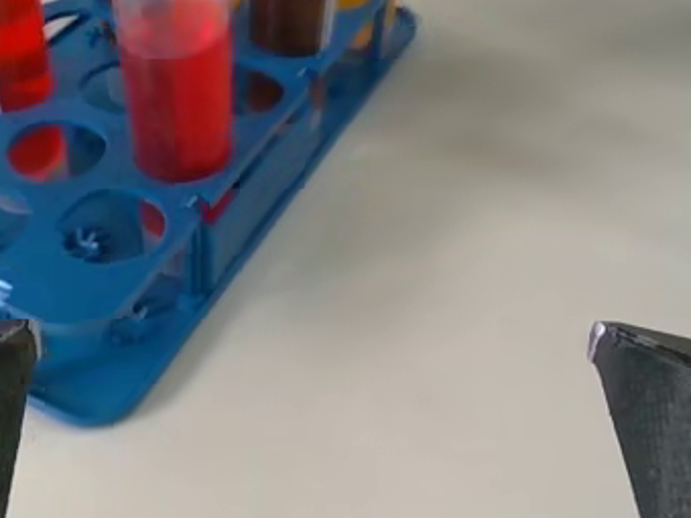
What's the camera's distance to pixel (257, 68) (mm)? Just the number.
254

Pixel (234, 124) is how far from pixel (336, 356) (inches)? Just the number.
3.0

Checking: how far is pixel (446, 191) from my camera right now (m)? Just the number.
0.301

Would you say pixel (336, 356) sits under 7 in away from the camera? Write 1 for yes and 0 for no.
0

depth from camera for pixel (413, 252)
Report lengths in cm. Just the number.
27.8

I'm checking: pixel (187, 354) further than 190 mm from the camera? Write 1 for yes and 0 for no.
1

